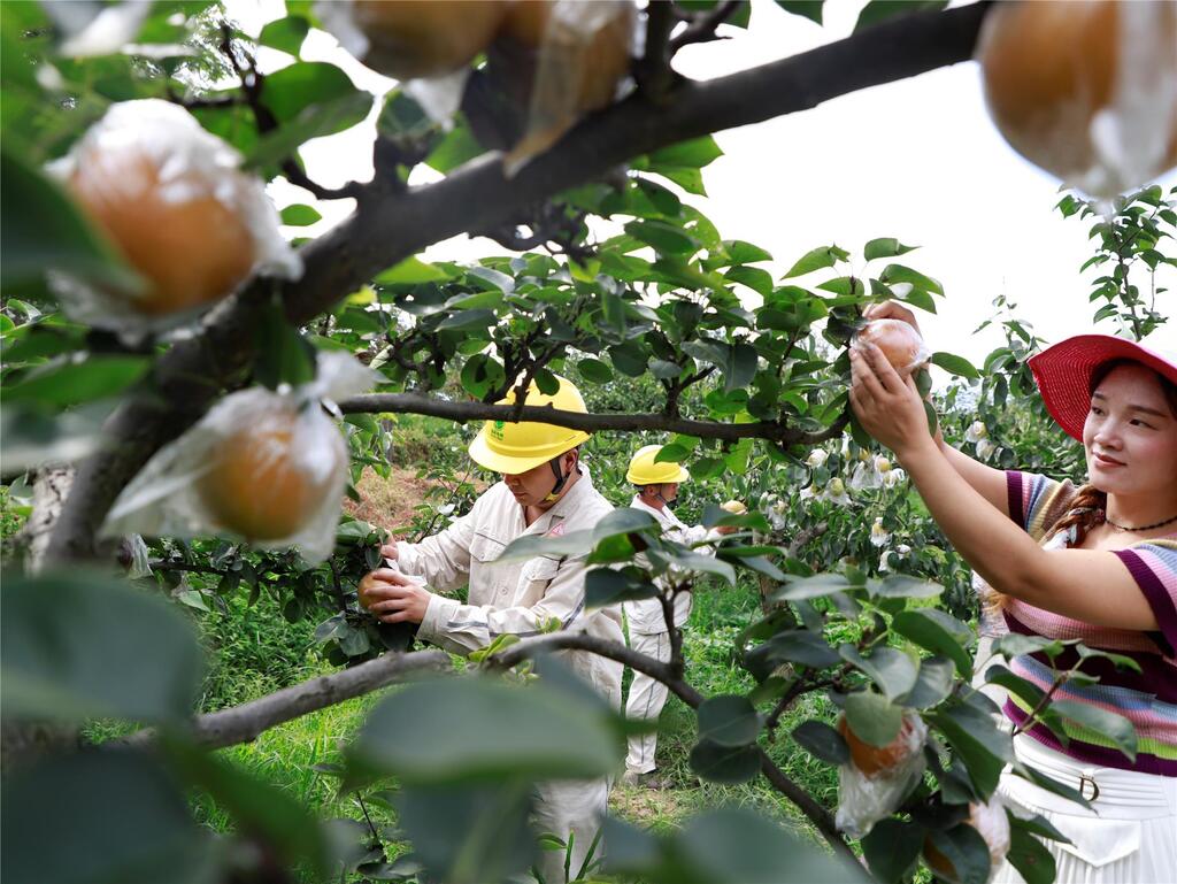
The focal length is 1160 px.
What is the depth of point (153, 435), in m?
0.85
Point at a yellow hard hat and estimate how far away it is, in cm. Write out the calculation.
Pixel: (529, 435)
Opposite edges: (478, 463), (584, 400)
Apparent span = sqrt((584 - 478)^2 + (463 - 400)^2) = 123 px
True span ≈ 25.4 cm
Distance = focal length * true span / apparent span = 1160 * 25.4 / 123 = 239.5 cm
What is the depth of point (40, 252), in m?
0.70
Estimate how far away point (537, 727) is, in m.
0.67
